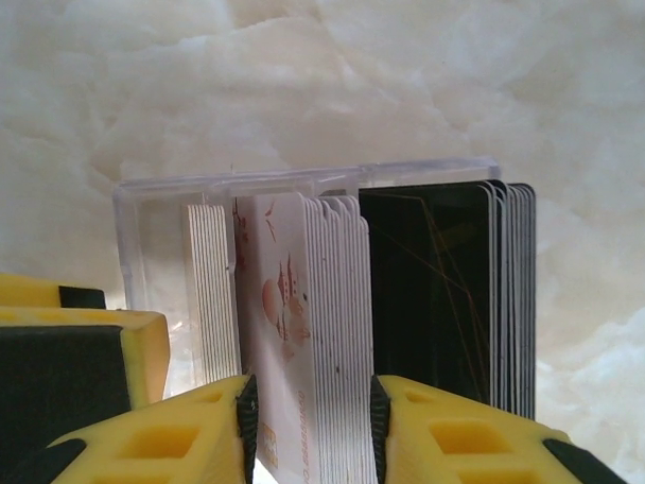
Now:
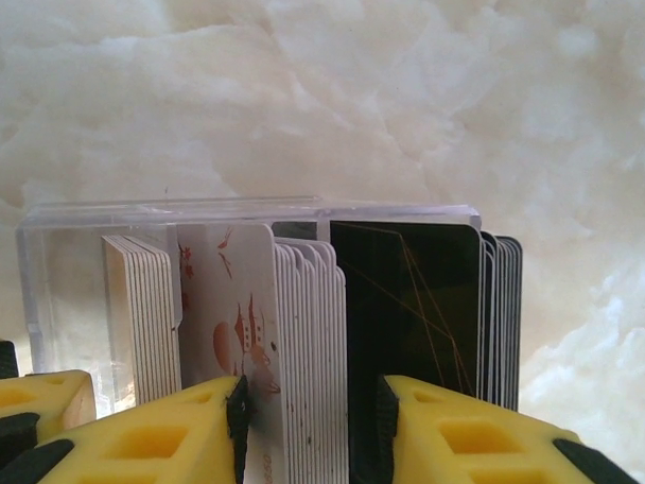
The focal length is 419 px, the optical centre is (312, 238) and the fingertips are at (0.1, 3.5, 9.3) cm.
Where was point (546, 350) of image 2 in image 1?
[613, 327]
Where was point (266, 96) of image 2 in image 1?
[318, 78]
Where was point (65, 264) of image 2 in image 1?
[153, 230]
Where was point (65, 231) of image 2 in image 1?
[152, 202]
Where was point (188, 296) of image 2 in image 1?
[244, 259]
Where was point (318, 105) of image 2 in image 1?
[366, 84]
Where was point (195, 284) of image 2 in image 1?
[249, 248]
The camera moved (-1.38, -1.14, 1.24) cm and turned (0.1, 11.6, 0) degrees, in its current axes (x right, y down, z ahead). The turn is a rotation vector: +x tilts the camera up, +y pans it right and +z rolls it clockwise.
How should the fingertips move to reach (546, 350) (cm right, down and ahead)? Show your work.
Same point in image 1: (613, 327)
Lens distortion: small
Without the rotation = (613, 327) rotated by (-0.1, -11.6, 0) degrees = (499, 318)
Shift in x = 499 − 546 = -47 px
Pixels from centre = 499 − 312 = 187 px
Depth = (focal length × move right − pixels from centre × move ahead) / shift = (419 × (-1.38) − 187 × 1.24) / (-47) = (-578.22 − 231.88) / (-47) = -810.1 / (-47) = 17.2 cm
Right of the camera ≈ 9.8 cm
Down from the camera ≈ 4.7 cm
Offset = (right, down, depth) − fingertips = (9.8, 4.7, 17.2) − (0.1, 3.5, 9.3) = (9.7, 1.2, 7.9) cm
If I closed now, would that point be between the fingertips? no
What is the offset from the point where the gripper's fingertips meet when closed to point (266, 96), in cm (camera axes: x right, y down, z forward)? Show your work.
Same point in image 1: (318, 78)
Lens distortion: small
Without the rotation = (318, 78) rotated by (-0.1, -11.6, 0) degrees = (232, 76)
Shift in x = 232 − 266 = -34 px
Pixels from centre = 232 − 312 = -80 px
Depth = (focal length × move right − pixels from centre × move ahead) / shift = (419 × (-1.38) − (-80) × 1.24) / (-34) = (-578.22 − (-99.2)) / (-34) = -479.02 / (-34) = 14.1 cm
Right of the camera = (x − centre x) × depth / focal length = (266 − 312) × 14.1 / 419 = -1.5 cm
Down from the camera = (y − centre y) × depth / focal length = (96 − 238) × 14.1 / 419 = -4.8 cm
Offset = (right, down, depth) − fingertips = (-1.5, -4.8, 14.1) − (0.1, 3.5, 9.3) = (-1.6, -8.3, 4.8) cm
If I closed now, would that point be between the fingertips? no
